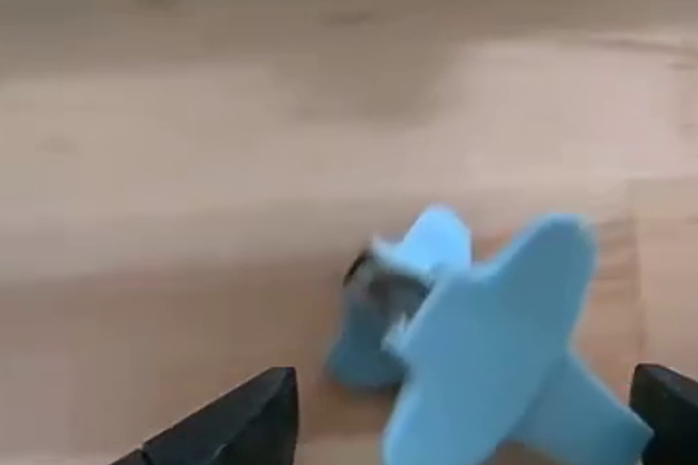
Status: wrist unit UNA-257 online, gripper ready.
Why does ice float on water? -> Ice floats because it is less dense than liquid water.
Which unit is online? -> UNA-257
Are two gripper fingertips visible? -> Yes, two are visible.
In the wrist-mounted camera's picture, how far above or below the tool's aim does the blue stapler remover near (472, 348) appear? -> up 17 millimetres
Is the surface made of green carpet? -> No, it looks like light wood.
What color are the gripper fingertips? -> Black
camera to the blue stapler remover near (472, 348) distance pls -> 86 millimetres
